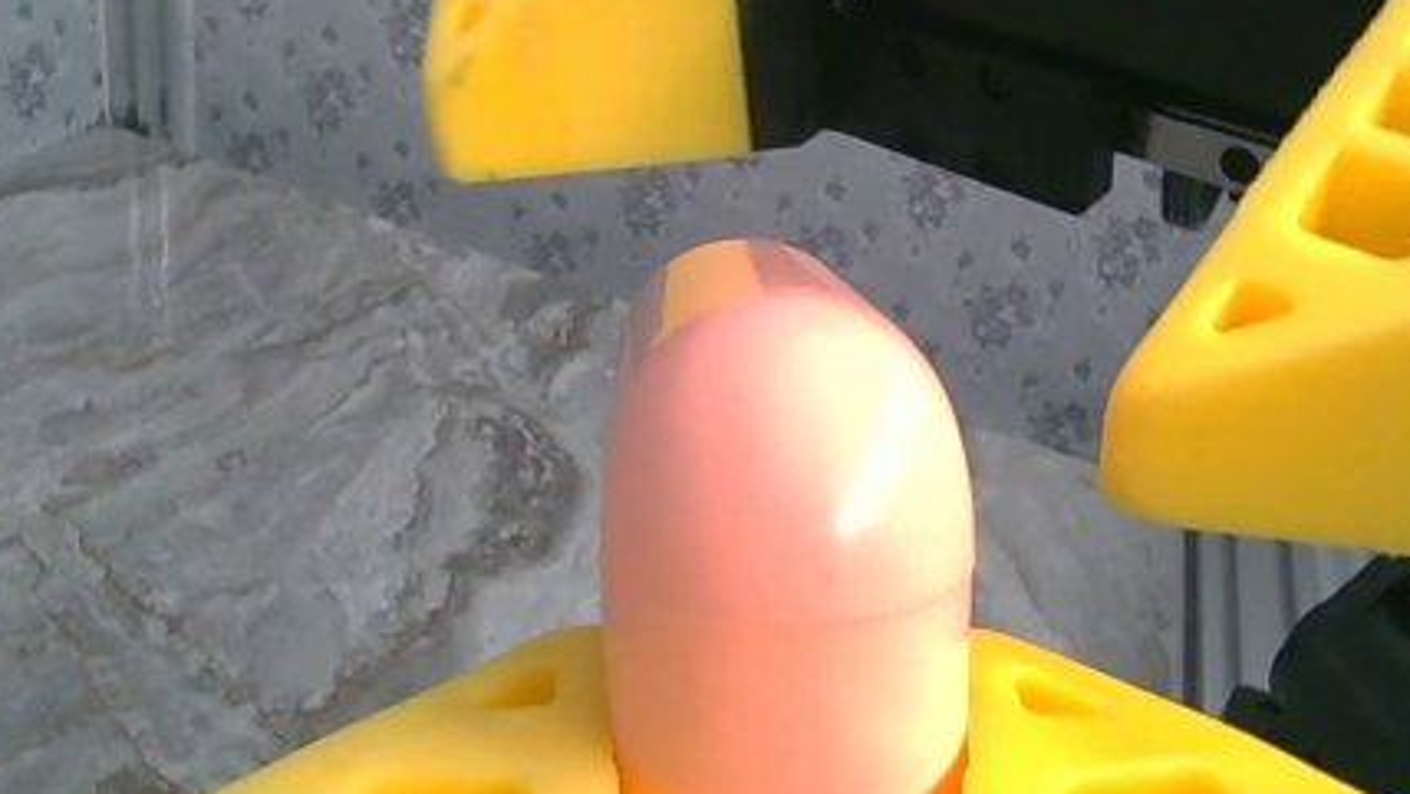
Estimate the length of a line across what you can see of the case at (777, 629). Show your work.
Real size ≈ 2.0 cm
Opposite edges: (604, 629), (970, 629)
Size in the image = 970 − 604 = 366 px
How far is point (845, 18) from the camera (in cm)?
21.4
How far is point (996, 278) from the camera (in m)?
0.779
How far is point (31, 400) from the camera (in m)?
0.602
